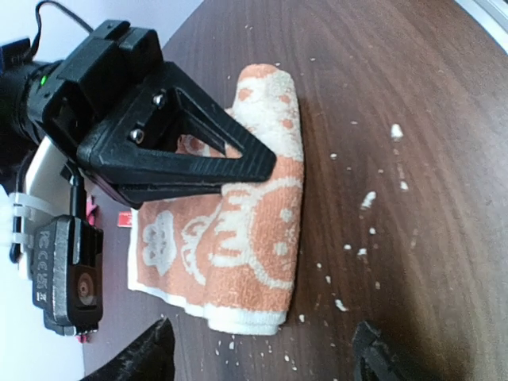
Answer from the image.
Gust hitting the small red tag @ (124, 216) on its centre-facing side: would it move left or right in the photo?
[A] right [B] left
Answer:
B
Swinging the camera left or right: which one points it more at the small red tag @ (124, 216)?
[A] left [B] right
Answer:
A
